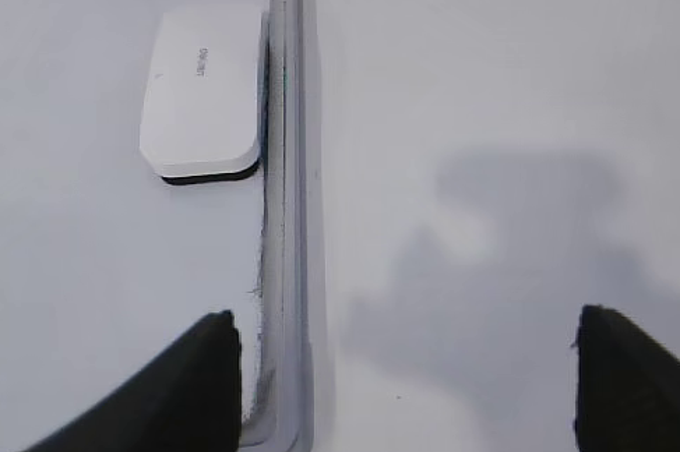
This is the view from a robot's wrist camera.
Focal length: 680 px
The side of the gripper that the board @ (74, 250) is on is the left.
